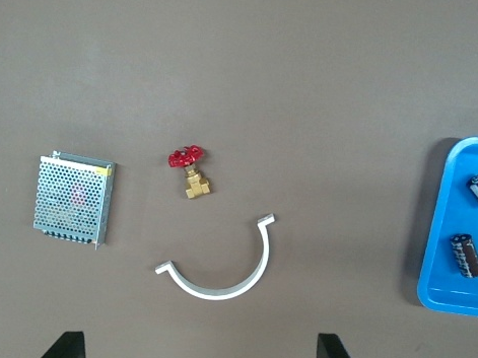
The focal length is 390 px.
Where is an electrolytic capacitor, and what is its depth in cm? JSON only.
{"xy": [464, 252], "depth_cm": 58.1}
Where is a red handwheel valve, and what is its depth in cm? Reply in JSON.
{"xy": [185, 158], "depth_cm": 55.2}
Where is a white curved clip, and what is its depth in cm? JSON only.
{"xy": [207, 293], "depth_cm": 61.3}
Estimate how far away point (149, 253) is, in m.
0.623
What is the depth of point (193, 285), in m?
0.623
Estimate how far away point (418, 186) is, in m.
0.593
